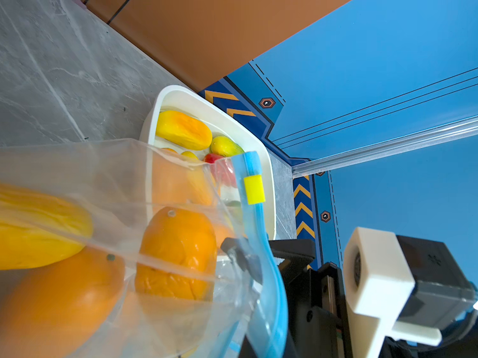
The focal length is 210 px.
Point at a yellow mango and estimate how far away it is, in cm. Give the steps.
Location: (180, 129)
Edges: (178, 144), (190, 116)
Apparent size = √((190 - 178)² + (144 - 116)²) = 30 px
Real size ≈ 5.6 cm
Distance from the camera = focal length · real size / apparent size = 210 · 5.6 / 30 = 39.2 cm
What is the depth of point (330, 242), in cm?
88.9
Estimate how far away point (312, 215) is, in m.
0.95
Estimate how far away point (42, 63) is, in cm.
27.7
